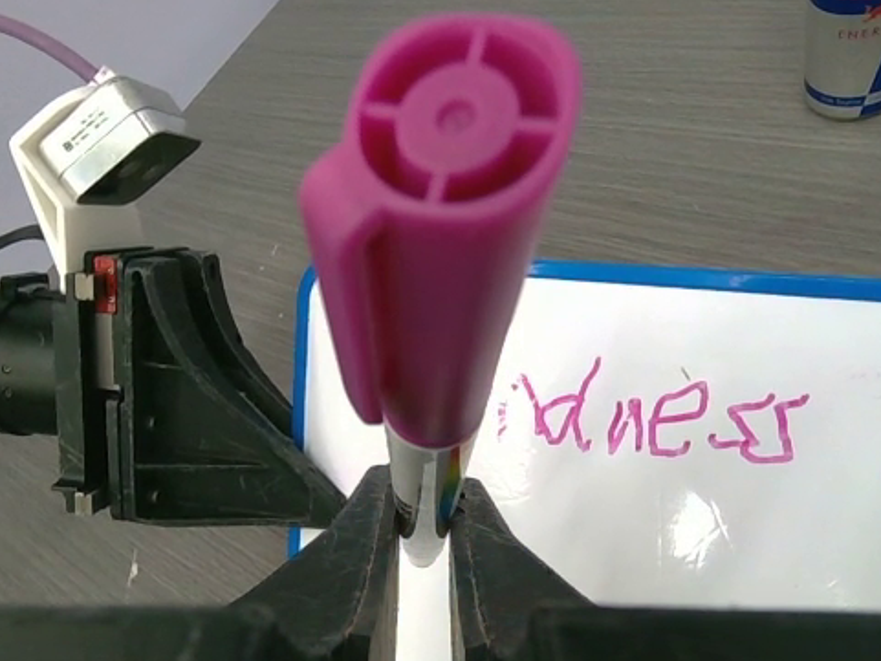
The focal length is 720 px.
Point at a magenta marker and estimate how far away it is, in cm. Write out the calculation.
Position in the image: (444, 240)
Edge pixels: (302, 218), (521, 288)
Size in the image = √((521 − 302)² + (288 − 218)²) = 230 px
Real size ≈ 1.6 cm
Distance from the camera = focal length × real size / size in the image = 720 × 1.6 / 230 = 5.0 cm
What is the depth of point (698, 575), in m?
0.210
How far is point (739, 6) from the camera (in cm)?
46.1
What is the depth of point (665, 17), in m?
0.482
